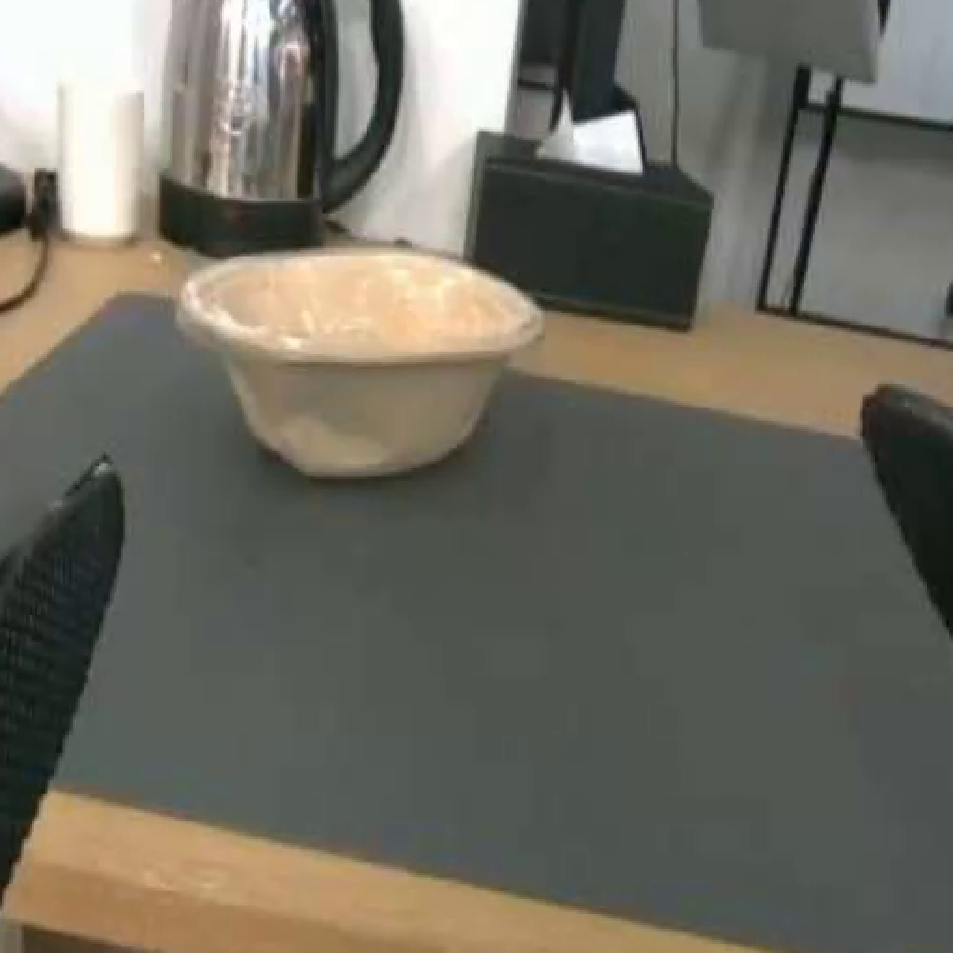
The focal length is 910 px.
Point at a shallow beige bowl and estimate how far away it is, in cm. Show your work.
Position in the image: (360, 359)
Edge pixels: (224, 370), (518, 354)
Span in the image = sqrt((518 - 224)**2 + (370 - 354)**2) = 294 px
True span ~ 14.5 cm
Depth = focal length * true span / span in the image = 910 * 14.5 / 294 = 44.9 cm
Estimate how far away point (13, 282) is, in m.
0.65
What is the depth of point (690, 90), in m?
2.82
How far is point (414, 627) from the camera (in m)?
0.37
